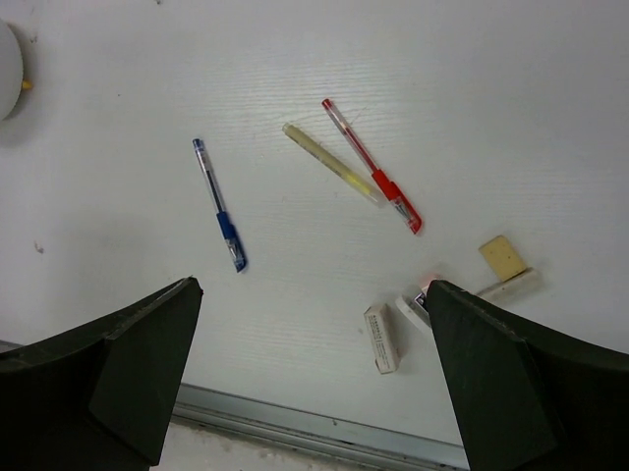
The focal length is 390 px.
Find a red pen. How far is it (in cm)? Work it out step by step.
Location: (389, 188)
Opposite edges: (324, 99), (419, 228)
Apparent span = sqrt((419 - 324)^2 + (228 - 99)^2) = 160 px
Real span ≈ 14.6 cm
Distance from the camera = focal length * real span / apparent span = 390 * 14.6 / 160 = 35.6 cm
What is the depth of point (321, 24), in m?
0.359
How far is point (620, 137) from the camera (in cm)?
28.6
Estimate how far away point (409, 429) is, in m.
0.356
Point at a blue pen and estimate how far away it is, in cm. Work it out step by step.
Location: (230, 235)
Opposite edges: (194, 140), (242, 268)
Apparent span = sqrt((242 - 194)^2 + (268 - 140)^2) = 137 px
Real span ≈ 14.6 cm
Distance from the camera = focal length * real span / apparent span = 390 * 14.6 / 137 = 41.6 cm
